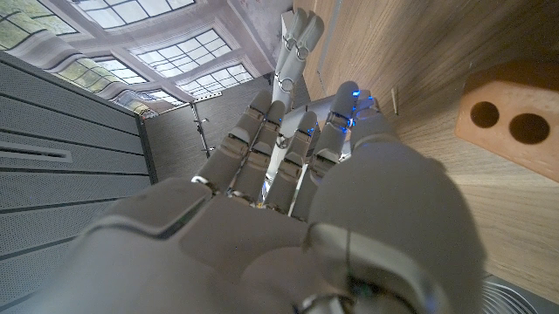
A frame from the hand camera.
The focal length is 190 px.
Q1. Check if the spot at (333, 59) is closer to camera than the spot at (260, 25). Return JSON.
A1. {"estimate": true}

Q2. Depth order question: does the spot at (260, 42) come after the spot at (139, 30) going away from the camera? Return JSON.
A2. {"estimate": true}

Q3. Could you estimate how much farther the spot at (165, 139) is from the camera than the spot at (508, 32) (centimeters)? Return JSON.
A3. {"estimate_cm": 187.1}

